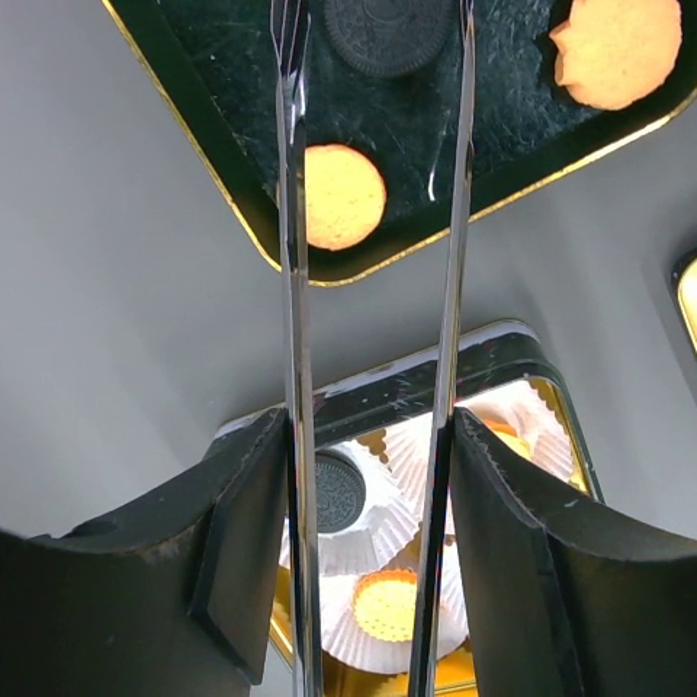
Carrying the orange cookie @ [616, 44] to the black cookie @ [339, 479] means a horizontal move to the left in the frame.
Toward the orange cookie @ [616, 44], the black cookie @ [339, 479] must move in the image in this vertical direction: up.
